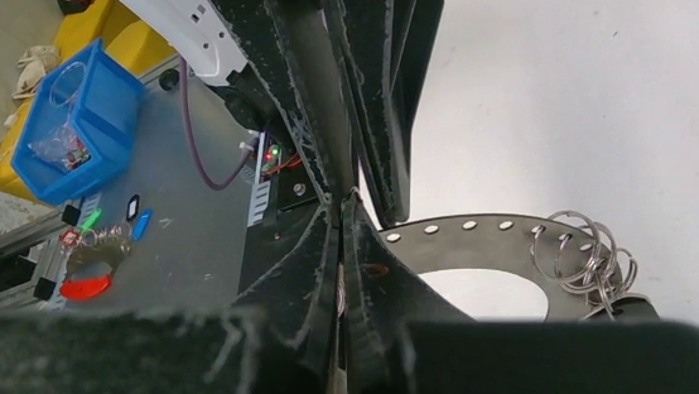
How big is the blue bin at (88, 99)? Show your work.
True size ≈ 24.3 cm
Edge pixels: (24, 181), (134, 78)
Apparent size = √((134 − 24)² + (181 − 78)²) = 151 px
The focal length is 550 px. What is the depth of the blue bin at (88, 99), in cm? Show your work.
Depth = focal length × true size / apparent size = 550 × 24.3 / 151 = 88.5 cm
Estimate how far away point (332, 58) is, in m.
0.142
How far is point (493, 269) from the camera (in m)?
0.419
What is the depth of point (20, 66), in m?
2.829
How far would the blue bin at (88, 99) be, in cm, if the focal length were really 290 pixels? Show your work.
Depth = focal length × true size / apparent size = 290 × 24.3 / 151 = 46.7 cm
